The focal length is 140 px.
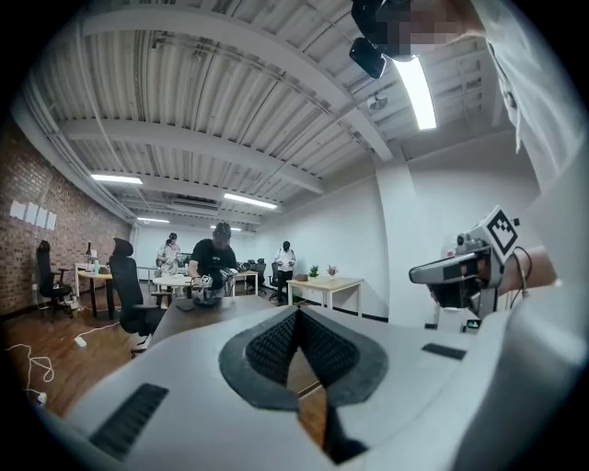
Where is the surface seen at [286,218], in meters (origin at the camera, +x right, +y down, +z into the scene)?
(-0.294, -0.554, 4.321)

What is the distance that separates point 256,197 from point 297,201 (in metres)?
1.23

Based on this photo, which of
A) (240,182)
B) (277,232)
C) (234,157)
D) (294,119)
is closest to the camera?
(294,119)

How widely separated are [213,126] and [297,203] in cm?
275.7

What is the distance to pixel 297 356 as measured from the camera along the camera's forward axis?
435 mm

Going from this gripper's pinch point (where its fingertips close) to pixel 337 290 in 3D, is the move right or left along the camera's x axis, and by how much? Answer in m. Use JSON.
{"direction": "right", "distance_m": 0.561}

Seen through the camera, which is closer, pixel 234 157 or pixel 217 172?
pixel 234 157

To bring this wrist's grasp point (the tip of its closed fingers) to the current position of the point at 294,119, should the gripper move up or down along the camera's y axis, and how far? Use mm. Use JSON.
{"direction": "up", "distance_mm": 1704}

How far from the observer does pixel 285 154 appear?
2.33m

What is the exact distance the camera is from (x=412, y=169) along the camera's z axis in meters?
1.68

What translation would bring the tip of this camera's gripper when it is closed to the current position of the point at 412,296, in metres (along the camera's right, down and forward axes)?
(1.609, 0.789, 1.391)

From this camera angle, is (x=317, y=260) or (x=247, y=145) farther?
(x=317, y=260)

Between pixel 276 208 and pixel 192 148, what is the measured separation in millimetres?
2942

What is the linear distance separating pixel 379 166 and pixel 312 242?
2194 mm

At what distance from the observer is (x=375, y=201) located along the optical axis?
7.455 feet

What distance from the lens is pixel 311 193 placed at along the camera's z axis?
349.7cm

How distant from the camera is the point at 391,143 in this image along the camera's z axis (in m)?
1.78

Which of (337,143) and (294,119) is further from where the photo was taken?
(337,143)

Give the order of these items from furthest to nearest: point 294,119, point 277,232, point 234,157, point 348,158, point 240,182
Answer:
1. point 277,232
2. point 240,182
3. point 348,158
4. point 234,157
5. point 294,119

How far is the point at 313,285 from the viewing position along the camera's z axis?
203.9cm

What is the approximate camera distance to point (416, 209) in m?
1.56

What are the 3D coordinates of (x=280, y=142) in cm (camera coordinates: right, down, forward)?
(-26.4, -157.0, 205.1)

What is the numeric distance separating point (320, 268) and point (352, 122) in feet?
9.18

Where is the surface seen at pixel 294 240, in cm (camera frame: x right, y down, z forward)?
(-5.8, 13.0, 398.6)

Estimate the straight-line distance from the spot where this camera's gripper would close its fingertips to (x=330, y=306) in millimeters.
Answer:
1951

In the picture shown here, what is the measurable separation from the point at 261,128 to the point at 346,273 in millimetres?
2965

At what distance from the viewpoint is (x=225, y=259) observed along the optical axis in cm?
135.8
